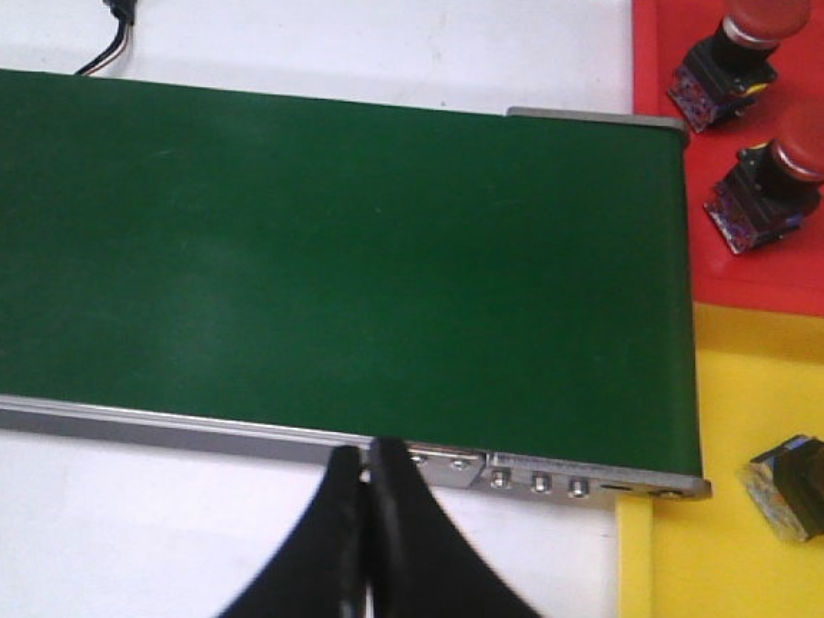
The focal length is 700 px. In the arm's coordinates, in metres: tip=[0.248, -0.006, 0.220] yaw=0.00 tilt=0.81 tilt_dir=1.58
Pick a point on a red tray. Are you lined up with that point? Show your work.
Red tray: pixel (781, 278)
Spot straight below the gripper: (390, 574)
Error right in the image ≈ 0.198 m
Error up in the image ≈ 0.141 m
Image right, in the arm's axes = (cos(yaw), sin(yaw)) = (cos(0.00), sin(0.00)) = (1.000, 0.000)
Image up, in the arm's axes = (-sin(yaw), cos(yaw)) = (0.000, 1.000)
Move = error right × image right + error up × image up = 0.198 × (1.000, 0.000) + 0.141 × (0.000, 1.000) = (0.198, 0.141) m
Goal = tip + move = (0.248, -0.006) + (0.198, 0.141) = (0.446, 0.135) m
Length of the move = √(0.198² + 0.141²) = 0.243 m
Lined up (within 0.02 m)? 0.243 ≥ 0.02, so no
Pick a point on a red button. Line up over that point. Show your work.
Red button: pixel (768, 7)
Spot straight below the gripper: (390, 574)
Error right in the image ≈ 0.181 m
Error up in the image ≈ 0.240 m
Image right, in the arm's axes = (cos(yaw), sin(yaw)) = (cos(0.00), sin(0.00)) = (1.000, 0.000)
Image up, in the arm's axes = (-sin(yaw), cos(yaw)) = (0.000, 1.000)
Move = error right × image right + error up × image up = 0.181 × (1.000, 0.000) + 0.240 × (0.000, 1.000) = (0.181, 0.240) m
Goal = tip + move = (0.248, -0.006) + (0.181, 0.240) = (0.429, 0.234) m
Length of the move = √(0.181² + 0.240²) = 0.301 m
Already lined up (within 0.02 m)? 0.301 ≥ 0.02, so no
